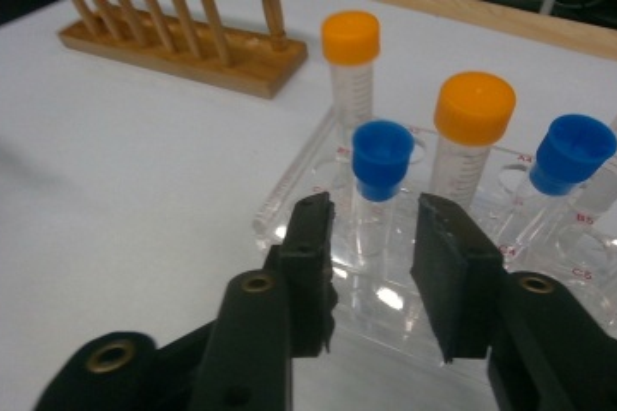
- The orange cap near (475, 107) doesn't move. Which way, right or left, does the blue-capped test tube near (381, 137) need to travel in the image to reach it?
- right
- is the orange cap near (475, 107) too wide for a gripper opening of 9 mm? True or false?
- true
